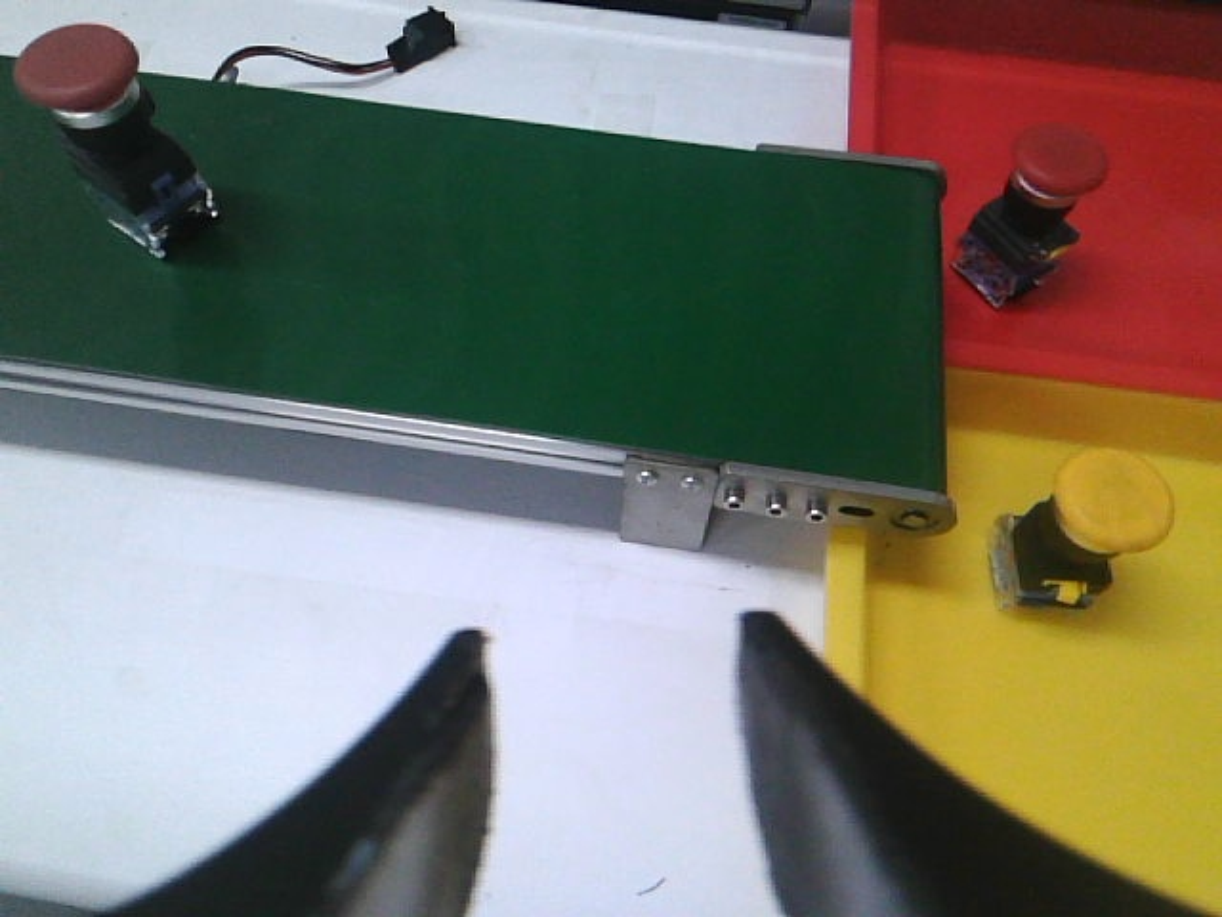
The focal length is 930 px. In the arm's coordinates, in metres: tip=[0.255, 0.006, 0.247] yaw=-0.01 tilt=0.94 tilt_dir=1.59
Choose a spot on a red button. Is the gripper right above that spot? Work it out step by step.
Red button: pixel (79, 67)
Where the gripper would land: below the image
Error right in the image ≈ -0.173 m
Error up in the image ≈ 0.234 m
Image right, in the arm's axes = (cos(yaw), sin(yaw)) = (cos(-0.01), sin(-0.01)) = (1.000, -0.010)
Image up, in the arm's axes = (-sin(yaw), cos(yaw)) = (0.010, 1.000)
Move = error right * image right + error up * image up = -0.173 * (1.000, -0.010) + 0.234 * (0.010, 1.000) = (-0.171, 0.236) m
Goal = tip + move = (0.255, 0.006) + (-0.171, 0.236) = (0.084, 0.242) m
Distance to move = sqrt((-0.171)^2 + 0.236^2) = 0.291 m
Lined up (within 0.02 m)? 0.291 >= 0.02, so no
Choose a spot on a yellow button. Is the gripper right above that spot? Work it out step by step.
Yellow button: pixel (1114, 505)
Where the gripper would land: below the image
Error right in the image ≈ 0.154 m
Error up in the image ≈ 0.108 m
Image right, in the arm's axes = (cos(yaw), sin(yaw)) = (cos(-0.01), sin(-0.01)) = (1.000, -0.010)
Image up, in the arm's axes = (-sin(yaw), cos(yaw)) = (0.010, 1.000)
Move = error right * image right + error up * image up = 0.154 * (1.000, -0.010) + 0.108 * (0.010, 1.000) = (0.155, 0.106) m
Goal = tip + move = (0.255, 0.006) + (0.155, 0.106) = (0.410, 0.112) m
Distance to move = sqrt(0.155^2 + 0.106^2) = 0.188 m
Lined up (within 0.02 m)? 0.188 >= 0.02, so no
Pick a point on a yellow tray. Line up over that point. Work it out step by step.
Yellow tray: pixel (1079, 715)
Where the gripper would land: below the image
Error right in the image ≈ 0.155 m
Error up in the image ≈ 0.062 m
Image right, in the arm's axes = (cos(yaw), sin(yaw)) = (cos(-0.01), sin(-0.01)) = (1.000, -0.010)
Image up, in the arm's axes = (-sin(yaw), cos(yaw)) = (0.010, 1.000)
Move = error right * image right + error up * image up = 0.155 * (1.000, -0.010) + 0.062 * (0.010, 1.000) = (0.156, 0.060) m
Goal = tip + move = (0.255, 0.006) + (0.156, 0.060) = (0.411, 0.066) m
Distance to move = sqrt(0.156^2 + 0.060^2) = 0.167 m
Lined up to begin with (within 0.02 m)? 0.167 >= 0.02, so no
